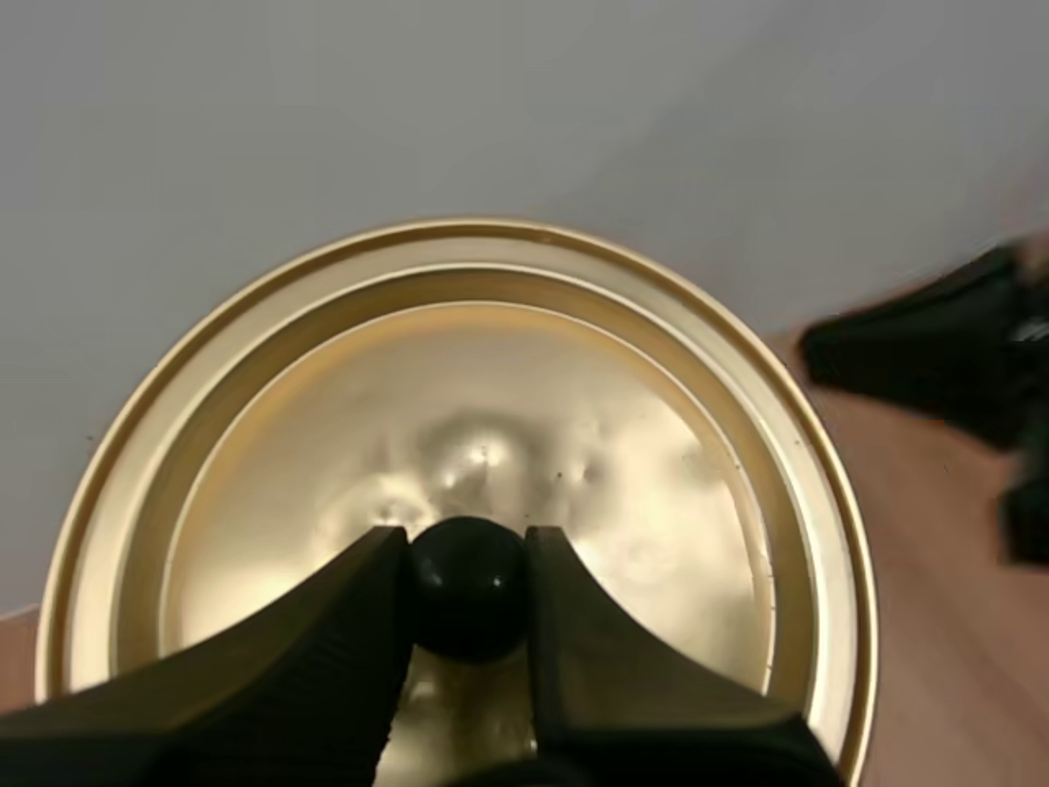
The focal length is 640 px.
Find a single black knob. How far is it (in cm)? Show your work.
Position in the image: (469, 589)
Opposite edges: (467, 517), (467, 661)
Size in the image = 661 - 517 = 144 px
True size ≈ 2.6 cm
Depth = focal length · true size / size in the image = 640 · 2.6 / 144 = 11.6 cm
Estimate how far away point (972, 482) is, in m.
0.441
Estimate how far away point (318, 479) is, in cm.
14.5
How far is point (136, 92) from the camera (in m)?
0.175
